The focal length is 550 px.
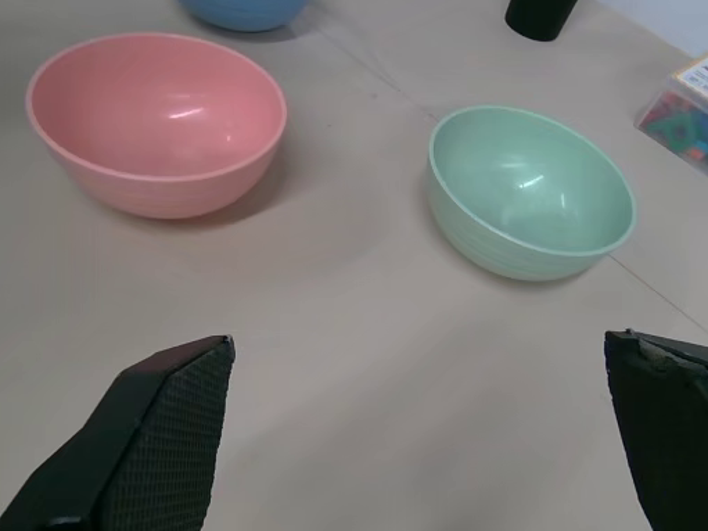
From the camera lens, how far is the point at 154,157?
1.129ft

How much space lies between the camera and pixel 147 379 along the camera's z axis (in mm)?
75

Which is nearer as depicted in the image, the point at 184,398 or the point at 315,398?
the point at 184,398

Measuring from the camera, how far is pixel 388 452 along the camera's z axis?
0.854 feet

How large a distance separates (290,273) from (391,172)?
0.409 ft

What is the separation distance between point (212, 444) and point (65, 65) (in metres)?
0.29

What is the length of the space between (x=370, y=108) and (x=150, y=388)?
1.311ft

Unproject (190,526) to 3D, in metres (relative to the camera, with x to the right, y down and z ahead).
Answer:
(-0.024, 0.038, 0.078)

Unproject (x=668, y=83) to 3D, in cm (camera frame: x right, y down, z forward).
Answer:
(28.0, -16.1, 48.0)

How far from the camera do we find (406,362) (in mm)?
293

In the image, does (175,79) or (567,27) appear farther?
(567,27)

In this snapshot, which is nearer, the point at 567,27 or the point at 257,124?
the point at 257,124

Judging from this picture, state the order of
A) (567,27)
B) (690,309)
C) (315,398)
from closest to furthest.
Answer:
(315,398) → (690,309) → (567,27)

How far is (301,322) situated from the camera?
0.30m

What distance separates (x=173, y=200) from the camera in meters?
0.28

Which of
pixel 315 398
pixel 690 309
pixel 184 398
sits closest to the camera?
pixel 184 398

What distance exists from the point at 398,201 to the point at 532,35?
1.050 ft

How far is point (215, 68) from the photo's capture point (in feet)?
1.16

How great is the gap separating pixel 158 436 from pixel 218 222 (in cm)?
27.7

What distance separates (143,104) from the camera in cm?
35.4

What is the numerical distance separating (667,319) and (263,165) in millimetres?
284

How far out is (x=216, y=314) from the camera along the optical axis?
29.4 cm

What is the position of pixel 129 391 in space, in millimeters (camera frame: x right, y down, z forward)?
(-30, 17, 72)
